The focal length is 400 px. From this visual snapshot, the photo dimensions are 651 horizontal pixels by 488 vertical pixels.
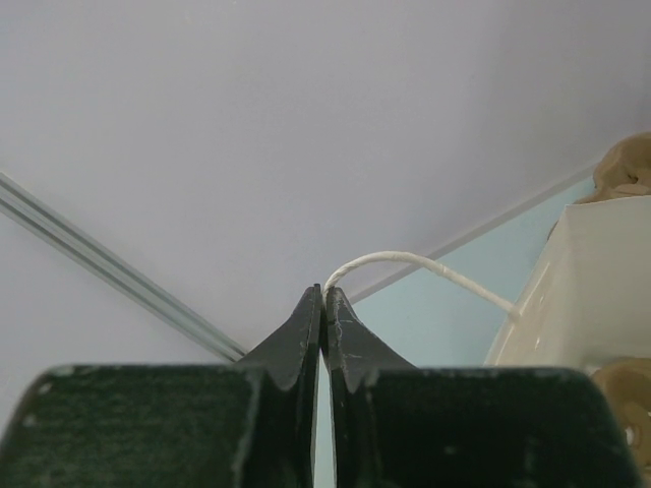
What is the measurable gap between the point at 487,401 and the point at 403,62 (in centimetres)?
52.3

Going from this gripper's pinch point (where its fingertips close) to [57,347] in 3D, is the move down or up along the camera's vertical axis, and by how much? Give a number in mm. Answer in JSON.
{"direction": "down", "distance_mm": 114}

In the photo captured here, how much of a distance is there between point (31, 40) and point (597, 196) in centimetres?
68.1

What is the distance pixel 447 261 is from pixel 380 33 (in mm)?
349

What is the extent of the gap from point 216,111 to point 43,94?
20.4 cm

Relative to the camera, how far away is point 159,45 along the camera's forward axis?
0.455 metres

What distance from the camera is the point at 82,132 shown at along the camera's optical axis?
509 millimetres

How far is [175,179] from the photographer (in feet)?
1.842

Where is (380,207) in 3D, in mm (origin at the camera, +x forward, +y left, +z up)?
(620, -81, 61)

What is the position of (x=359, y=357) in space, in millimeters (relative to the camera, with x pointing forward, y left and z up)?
(81, -6, -23)

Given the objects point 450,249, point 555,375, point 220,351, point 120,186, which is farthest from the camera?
point 220,351

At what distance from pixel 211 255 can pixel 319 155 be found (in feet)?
0.818

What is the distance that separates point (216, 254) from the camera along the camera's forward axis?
65.1 centimetres

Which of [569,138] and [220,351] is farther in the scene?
[220,351]

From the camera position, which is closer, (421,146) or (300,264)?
(421,146)

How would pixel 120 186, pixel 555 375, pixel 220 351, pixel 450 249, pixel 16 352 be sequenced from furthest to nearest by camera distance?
pixel 220 351 > pixel 450 249 > pixel 120 186 > pixel 16 352 > pixel 555 375

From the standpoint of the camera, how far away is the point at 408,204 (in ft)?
2.035

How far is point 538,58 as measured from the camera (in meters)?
0.501

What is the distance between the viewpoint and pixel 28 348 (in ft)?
1.604

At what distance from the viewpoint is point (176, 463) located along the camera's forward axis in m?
0.030

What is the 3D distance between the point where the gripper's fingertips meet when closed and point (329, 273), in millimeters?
548

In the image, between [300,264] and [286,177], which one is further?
[300,264]

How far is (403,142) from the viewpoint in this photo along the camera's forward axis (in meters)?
0.557

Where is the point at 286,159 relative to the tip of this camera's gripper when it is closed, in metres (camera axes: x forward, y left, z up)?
(0.407, 0.058, 0.141)

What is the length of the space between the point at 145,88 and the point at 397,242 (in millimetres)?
427

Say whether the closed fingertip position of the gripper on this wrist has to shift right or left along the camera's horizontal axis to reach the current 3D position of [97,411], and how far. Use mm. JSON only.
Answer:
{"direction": "left", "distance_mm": 17}

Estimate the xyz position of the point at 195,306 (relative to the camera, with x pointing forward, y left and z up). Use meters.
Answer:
(0.722, 0.243, -0.108)
